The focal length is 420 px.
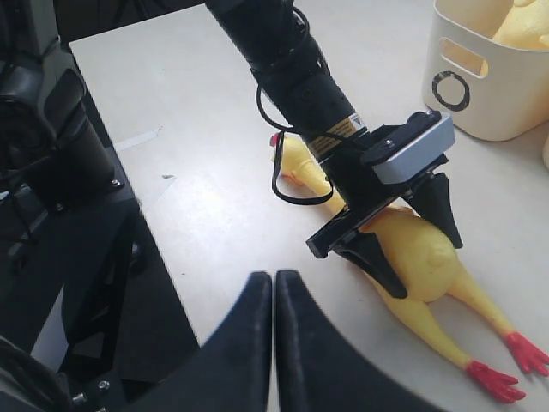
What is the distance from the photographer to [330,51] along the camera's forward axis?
2.510ft

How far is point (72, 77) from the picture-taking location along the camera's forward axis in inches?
17.06

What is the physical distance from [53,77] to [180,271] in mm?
235

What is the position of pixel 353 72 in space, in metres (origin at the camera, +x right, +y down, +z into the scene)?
(0.136, -0.195, 0.713)

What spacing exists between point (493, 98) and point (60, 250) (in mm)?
546

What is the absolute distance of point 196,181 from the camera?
56.8 cm

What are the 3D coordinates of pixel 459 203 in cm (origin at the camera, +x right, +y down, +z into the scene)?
(22.3, 1.8, 50.9)

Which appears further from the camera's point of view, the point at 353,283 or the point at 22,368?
the point at 353,283

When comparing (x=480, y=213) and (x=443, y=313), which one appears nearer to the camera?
(x=443, y=313)

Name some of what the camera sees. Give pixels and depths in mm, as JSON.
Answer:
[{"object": "chicken", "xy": [420, 258], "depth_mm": 384}]

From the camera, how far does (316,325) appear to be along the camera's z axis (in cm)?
8.6

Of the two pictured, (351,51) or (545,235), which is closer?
(545,235)

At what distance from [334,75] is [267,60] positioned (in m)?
0.41

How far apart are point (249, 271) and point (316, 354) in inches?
15.68

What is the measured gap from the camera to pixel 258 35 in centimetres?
31.6

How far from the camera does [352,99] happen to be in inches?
26.07

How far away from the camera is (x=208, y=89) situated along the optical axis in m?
0.71

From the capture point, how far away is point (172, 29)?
34.19 inches
